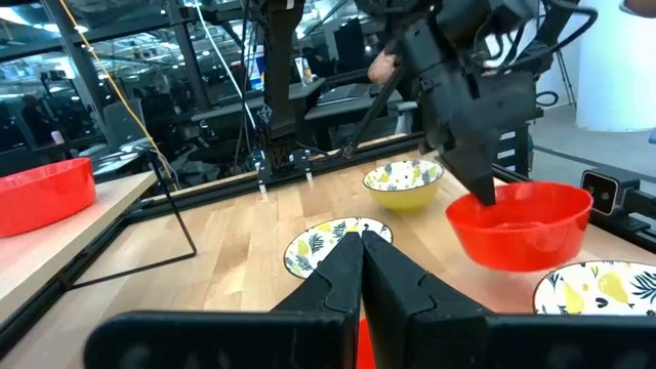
Input: Turning the picture 90 degrees anticlockwise into portrait, which half would hold the red mini bowl seen at (520, 235), the bottom or top?
Output: top
Input: On a centred gripper, which side is a bumper pad against the red mini bowl seen at (520, 235) least needed, right or left?
Output: left
